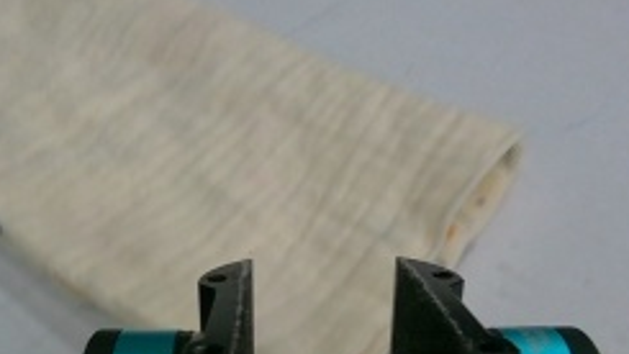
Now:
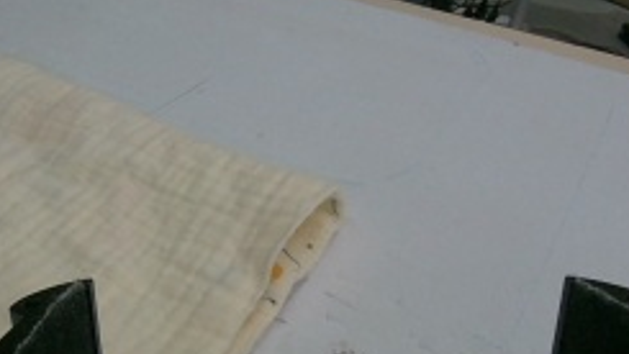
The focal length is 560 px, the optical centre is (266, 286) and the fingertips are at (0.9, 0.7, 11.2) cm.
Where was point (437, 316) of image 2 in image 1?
out of view
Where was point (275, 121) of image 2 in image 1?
[430, 50]
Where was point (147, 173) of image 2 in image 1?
[291, 105]
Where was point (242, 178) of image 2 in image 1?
[405, 116]
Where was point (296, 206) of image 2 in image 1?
[476, 155]
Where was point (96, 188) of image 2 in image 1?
[232, 120]
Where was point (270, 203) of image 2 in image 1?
[442, 149]
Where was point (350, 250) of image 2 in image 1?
[525, 210]
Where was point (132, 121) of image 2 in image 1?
[270, 44]
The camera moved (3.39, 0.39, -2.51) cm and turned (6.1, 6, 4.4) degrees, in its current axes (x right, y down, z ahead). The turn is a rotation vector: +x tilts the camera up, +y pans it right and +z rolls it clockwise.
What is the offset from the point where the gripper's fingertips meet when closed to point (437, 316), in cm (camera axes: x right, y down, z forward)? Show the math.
Same point in image 1: out of view, so can't triangulate
Depth ≈ 20.5 cm
Right of the camera = (x - centre x) · depth / focal length = (437 - 266) · 20.5 / 560 = 6.3 cm
Down from the camera = (y - centre y) · depth / focal length = (316 - 286) · 20.5 / 560 = 1.1 cm
Offset = (right, down, depth) - fingertips = (6.3, 1.1, 20.5) - (0.9, 0.7, 11.2) = (5.4, 0.4, 9.3) cm
Is that point where the fingertips would close? no
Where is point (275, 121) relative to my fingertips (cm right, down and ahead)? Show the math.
Same point in image 1: (430, 50)
Lens distortion: small
Without the rotation = (430, 50) rotated by (-6.1, -6, -4.4) degrees = (348, 113)
Shift in x = 348 - 275 = 73 px
Pixels from centre = 348 - 266 = 82 px
Depth = (focal length · move right - pixels from centre · move ahead) / shift = (560 · 3.39 - 82 · (-2.51)) / 73 = (1898.4 - (-205.82)) / 73 = 2104.22 / 73 = 28.8 cm
Right of the camera = (x - centre x) · depth / focal length = (275 - 266) · 28.8 / 560 = 0.5 cm
Down from the camera = (y - centre y) · depth / focal length = (121 - 286) · 28.8 / 560 = -8.5 cm
Offset = (right, down, depth) - fingertips = (0.5, -8.5, 28.8) - (0.9, 0.7, 11.2) = (-0.4, -9.2, 17.6) cm
Is that point where the fingertips would close? no
